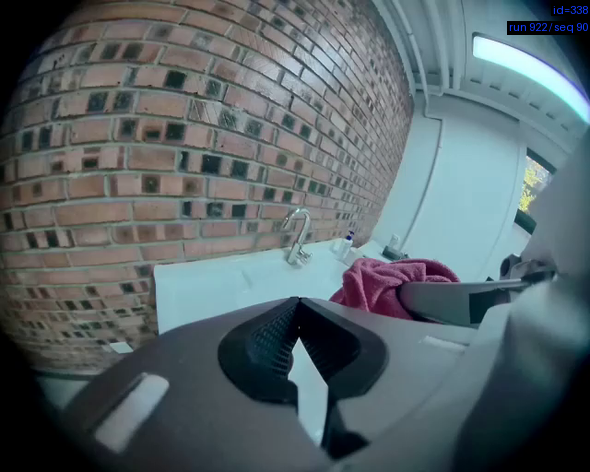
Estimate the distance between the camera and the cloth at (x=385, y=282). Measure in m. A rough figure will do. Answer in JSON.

{"result_m": 0.11}

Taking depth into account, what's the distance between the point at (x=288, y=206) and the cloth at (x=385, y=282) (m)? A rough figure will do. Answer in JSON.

{"result_m": 0.46}

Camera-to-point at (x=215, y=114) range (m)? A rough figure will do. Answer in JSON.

{"result_m": 0.24}

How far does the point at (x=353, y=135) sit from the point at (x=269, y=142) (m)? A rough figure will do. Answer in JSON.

{"result_m": 0.47}

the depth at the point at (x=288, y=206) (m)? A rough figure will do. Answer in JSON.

{"result_m": 0.53}

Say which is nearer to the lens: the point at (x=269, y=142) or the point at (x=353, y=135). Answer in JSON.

{"result": "point at (x=269, y=142)"}

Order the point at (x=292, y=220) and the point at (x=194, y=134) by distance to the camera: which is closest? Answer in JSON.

{"result": "point at (x=194, y=134)"}

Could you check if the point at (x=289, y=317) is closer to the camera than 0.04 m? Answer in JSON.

{"result": false}

